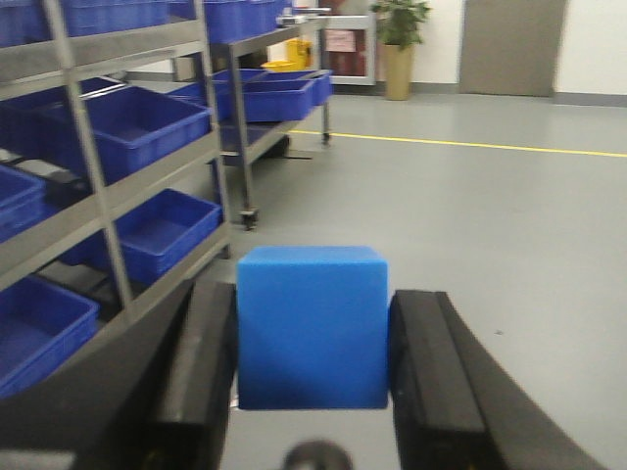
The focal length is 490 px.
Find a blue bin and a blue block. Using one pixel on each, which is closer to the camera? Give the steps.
Blue bin: at (46, 320), depth: about 151.1 cm
Blue block: at (312, 303), depth: about 10.6 cm
Compare the depths: 10.6 < 151.1
Closer: blue block
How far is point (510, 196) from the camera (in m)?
2.542
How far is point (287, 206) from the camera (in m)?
2.627
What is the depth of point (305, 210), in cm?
257.1
